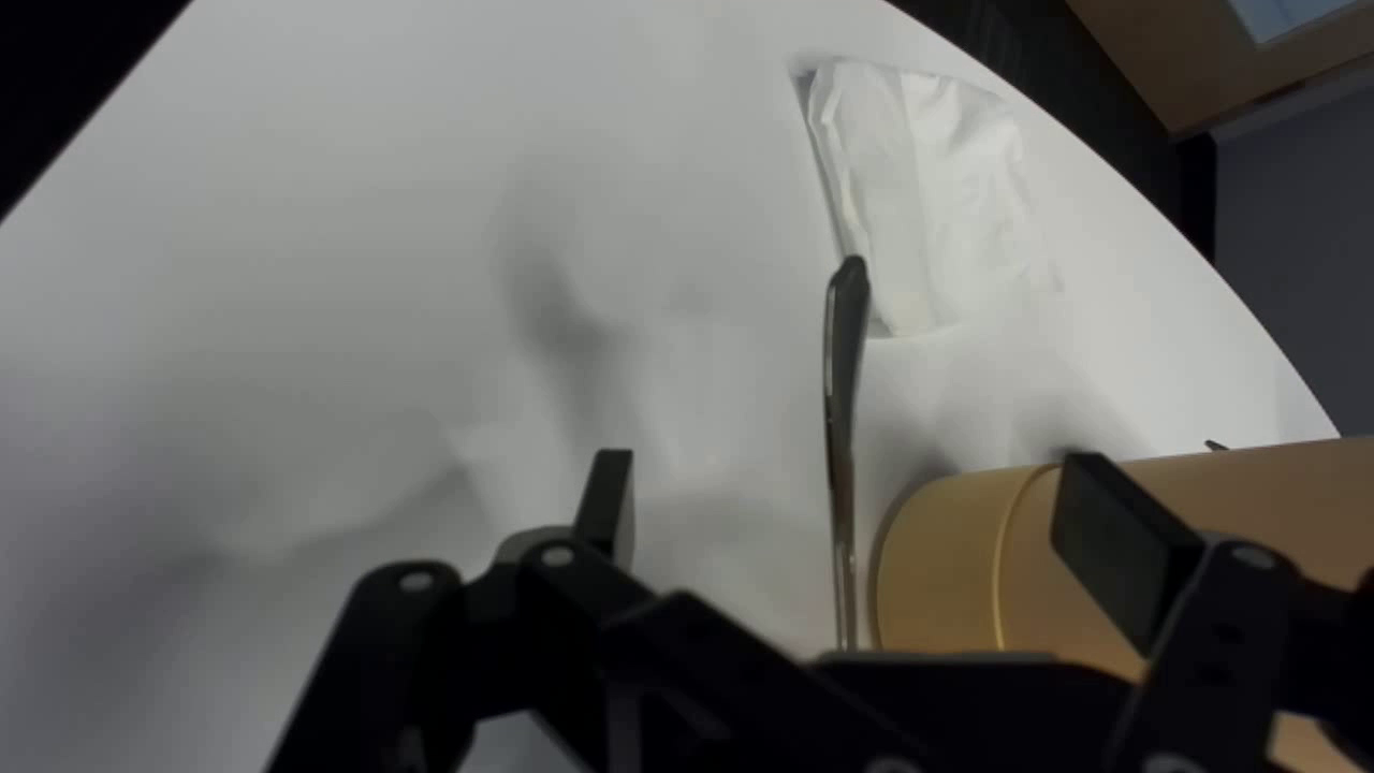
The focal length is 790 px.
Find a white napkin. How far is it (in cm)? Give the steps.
Pixel: (918, 135)
Endpoints: (899, 71), (964, 318)
Size in the image = sqrt((964 - 899)^2 + (318 - 71)^2) = 255 px
True size ≈ 10.1 cm
Distance from the camera = focal length * true size / size in the image = 790 * 10.1 / 255 = 31.3 cm
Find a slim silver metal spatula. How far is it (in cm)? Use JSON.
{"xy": [846, 293], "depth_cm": 16.1}
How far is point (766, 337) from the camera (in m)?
0.255
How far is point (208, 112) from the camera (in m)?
0.168
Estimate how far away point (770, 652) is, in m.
0.089
